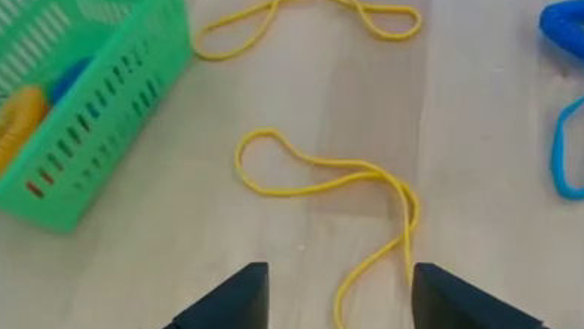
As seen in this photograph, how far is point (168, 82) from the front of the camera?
0.264 m

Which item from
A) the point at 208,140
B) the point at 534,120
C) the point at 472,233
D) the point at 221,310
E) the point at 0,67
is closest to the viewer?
the point at 221,310

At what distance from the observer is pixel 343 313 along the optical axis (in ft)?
0.607

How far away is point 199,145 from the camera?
0.244 metres

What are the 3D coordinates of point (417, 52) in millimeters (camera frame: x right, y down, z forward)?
(65, -58, 253)

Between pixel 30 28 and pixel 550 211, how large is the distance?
290mm

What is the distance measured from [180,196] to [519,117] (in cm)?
16.2

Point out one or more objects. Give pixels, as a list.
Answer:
- yellow rubber band (406, 212)

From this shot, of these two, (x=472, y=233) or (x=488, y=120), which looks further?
(x=488, y=120)

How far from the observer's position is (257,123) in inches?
9.68

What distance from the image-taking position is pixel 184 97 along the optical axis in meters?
0.265

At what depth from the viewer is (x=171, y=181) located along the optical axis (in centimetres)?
23.5

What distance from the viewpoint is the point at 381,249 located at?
19.5cm

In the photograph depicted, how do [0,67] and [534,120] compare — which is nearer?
[534,120]

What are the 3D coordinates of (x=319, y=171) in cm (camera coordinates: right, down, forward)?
(1.3, 0.3, 22.3)

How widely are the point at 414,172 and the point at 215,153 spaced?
96 millimetres

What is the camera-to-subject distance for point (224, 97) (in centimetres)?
25.9

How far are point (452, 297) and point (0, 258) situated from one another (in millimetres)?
223
